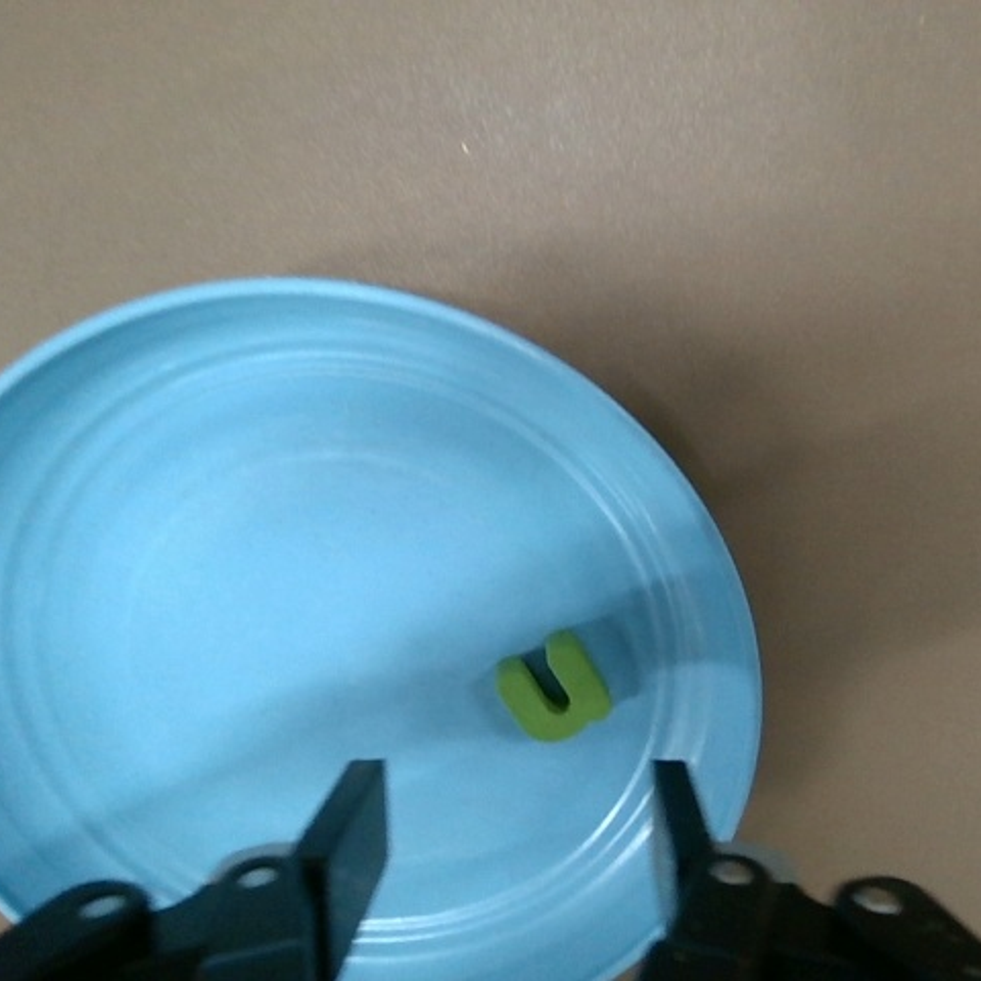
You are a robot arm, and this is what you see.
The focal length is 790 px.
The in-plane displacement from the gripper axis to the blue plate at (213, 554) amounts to 3 in left and 2 in up.
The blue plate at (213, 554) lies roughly 4 in from the fingertips.
